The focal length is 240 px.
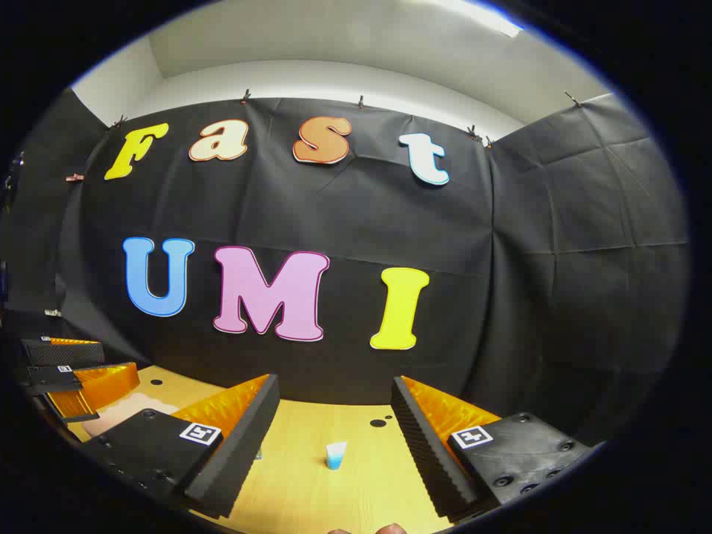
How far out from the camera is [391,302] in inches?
29.52

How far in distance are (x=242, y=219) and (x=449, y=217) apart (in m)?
0.722

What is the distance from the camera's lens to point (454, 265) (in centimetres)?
80.5

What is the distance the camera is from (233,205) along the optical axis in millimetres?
683

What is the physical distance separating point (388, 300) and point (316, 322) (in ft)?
0.787

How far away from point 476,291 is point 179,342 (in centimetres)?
111.3

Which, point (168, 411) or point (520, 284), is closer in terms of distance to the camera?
point (168, 411)

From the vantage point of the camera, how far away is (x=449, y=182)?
0.854 meters

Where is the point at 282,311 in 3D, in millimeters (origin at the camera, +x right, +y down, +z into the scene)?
(-223, 156, 694)

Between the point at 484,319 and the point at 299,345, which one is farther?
the point at 484,319

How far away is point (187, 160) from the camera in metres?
0.650

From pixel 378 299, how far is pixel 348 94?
112.0 cm

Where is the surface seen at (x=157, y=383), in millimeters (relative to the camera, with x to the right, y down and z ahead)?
(-749, 509, 565)

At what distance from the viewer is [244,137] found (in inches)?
28.24

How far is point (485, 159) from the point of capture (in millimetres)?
939

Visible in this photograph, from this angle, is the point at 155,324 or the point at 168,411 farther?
the point at 155,324

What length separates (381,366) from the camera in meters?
0.744
